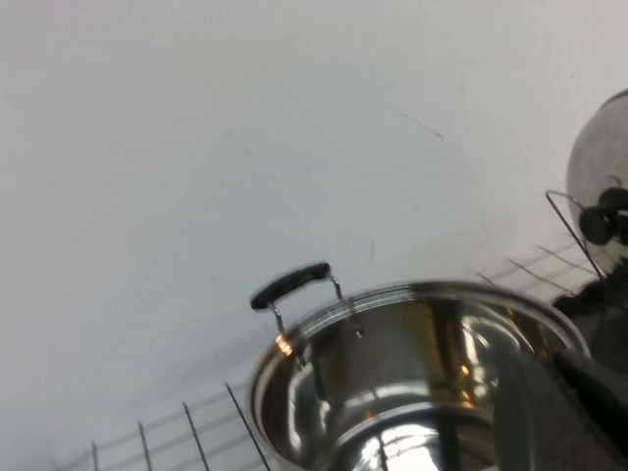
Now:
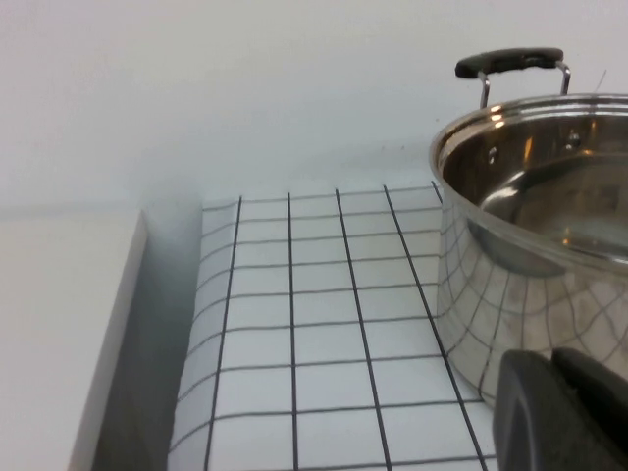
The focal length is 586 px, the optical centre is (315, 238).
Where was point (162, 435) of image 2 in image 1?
out of view
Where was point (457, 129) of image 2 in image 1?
[261, 368]
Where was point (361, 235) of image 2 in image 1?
[217, 452]
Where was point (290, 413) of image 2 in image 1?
out of view
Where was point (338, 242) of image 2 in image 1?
[197, 468]
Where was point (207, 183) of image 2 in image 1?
[57, 442]
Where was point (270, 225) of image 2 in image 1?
[129, 469]
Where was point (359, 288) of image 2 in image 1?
out of view
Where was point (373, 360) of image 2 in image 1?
out of view
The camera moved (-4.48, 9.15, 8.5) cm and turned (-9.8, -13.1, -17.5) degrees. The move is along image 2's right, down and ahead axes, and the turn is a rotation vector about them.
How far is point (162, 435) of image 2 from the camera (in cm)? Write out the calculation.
Same point in image 1: out of view, so can't triangulate
Depth ~ 75.1 cm
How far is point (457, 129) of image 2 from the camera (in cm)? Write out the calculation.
Same point in image 1: (261, 368)
Lens distortion: small
Corrected for the turn = (261, 368) rotated by (9.8, 13.1, 17.5) degrees = (373, 265)
Disparity in y = 265 - 129 = 136 px
Pixels from centre = 265 - 238 = 27 px
Depth = (focal length * move down - pixels from centre * move ahead) / disparity = (586 * 9.15 - 27 * 8.5) / 136 = (5361.9 - 229.5) / 136 = 5132.4 / 136 = 37.7 cm
